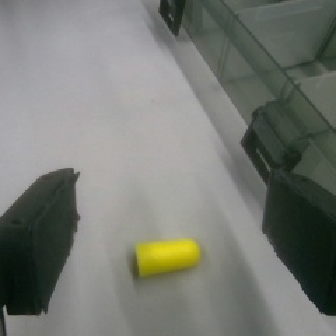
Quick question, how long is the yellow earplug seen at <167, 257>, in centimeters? 2.5 cm
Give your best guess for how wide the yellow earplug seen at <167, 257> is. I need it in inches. 0.5 in
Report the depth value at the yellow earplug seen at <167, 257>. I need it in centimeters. 11.2 cm
